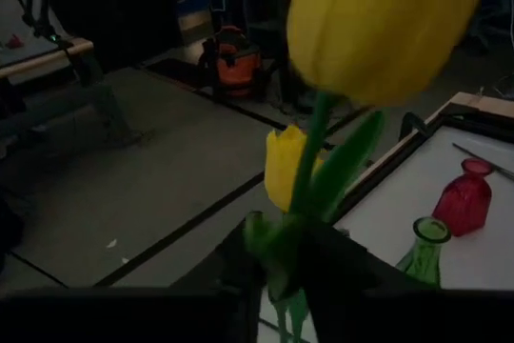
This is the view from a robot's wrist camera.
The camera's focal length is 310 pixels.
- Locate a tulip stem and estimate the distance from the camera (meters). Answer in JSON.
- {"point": [306, 187], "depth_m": 0.101}
